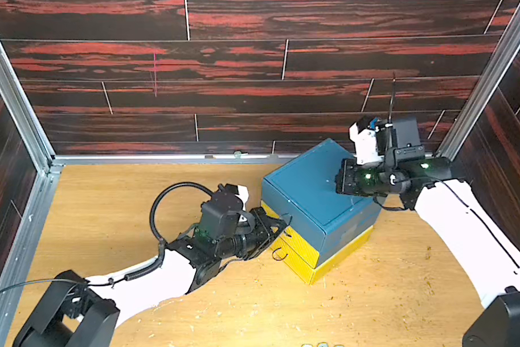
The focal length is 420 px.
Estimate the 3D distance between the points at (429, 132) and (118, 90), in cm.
87.8
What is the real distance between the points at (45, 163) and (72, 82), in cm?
30.1
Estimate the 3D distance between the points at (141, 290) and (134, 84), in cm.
67.0
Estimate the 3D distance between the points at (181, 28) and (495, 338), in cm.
81.6
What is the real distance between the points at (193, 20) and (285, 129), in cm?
41.3
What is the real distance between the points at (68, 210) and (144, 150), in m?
0.28
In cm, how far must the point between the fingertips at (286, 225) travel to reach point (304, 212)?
5.0
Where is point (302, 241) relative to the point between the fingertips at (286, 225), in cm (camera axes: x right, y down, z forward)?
3.6, 3.4, 2.3
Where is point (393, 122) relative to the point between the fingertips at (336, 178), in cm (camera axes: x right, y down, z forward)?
3.0, -7.5, -22.0
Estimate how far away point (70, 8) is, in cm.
90.3
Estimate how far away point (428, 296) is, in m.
0.96
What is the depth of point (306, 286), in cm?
97.0
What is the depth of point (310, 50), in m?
0.98
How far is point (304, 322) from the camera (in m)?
0.92
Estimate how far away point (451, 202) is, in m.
0.56
